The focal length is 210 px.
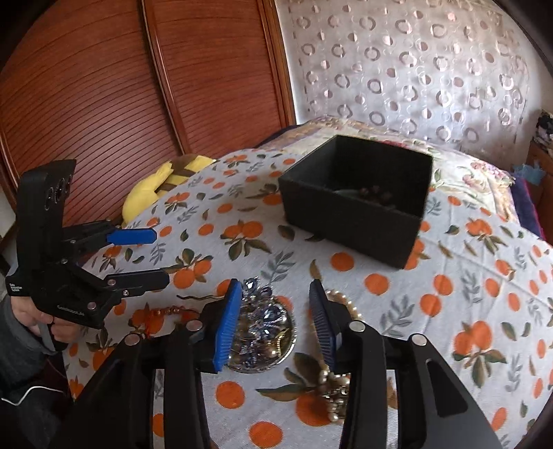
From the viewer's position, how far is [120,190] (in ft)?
2.180

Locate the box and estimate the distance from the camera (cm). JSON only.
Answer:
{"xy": [353, 214], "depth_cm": 15.5}

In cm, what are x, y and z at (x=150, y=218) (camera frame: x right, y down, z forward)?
(-19.7, -2.2, 29.4)

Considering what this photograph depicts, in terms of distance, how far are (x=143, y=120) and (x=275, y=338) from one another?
890 millimetres

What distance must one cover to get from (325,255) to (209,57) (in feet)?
3.341

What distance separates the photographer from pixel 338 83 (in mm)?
1607

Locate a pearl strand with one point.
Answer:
[337,383]

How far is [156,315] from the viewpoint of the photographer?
16.6cm

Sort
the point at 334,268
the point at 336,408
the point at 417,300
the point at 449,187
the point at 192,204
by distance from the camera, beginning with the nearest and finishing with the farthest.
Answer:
1. the point at 336,408
2. the point at 417,300
3. the point at 334,268
4. the point at 192,204
5. the point at 449,187

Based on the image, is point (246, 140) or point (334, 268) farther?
point (246, 140)

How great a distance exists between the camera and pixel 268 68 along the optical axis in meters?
0.975

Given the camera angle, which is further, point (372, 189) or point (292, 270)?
point (372, 189)

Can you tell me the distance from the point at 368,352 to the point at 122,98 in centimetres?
93.6

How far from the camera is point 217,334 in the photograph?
7.2 centimetres

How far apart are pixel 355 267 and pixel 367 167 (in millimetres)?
141

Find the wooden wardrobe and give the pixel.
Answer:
[104,86]

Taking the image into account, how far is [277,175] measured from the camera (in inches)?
12.15

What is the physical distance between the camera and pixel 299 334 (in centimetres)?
13.8

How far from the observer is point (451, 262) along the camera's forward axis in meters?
0.146

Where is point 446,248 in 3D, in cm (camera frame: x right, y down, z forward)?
(16.7, 1.5, 15.9)
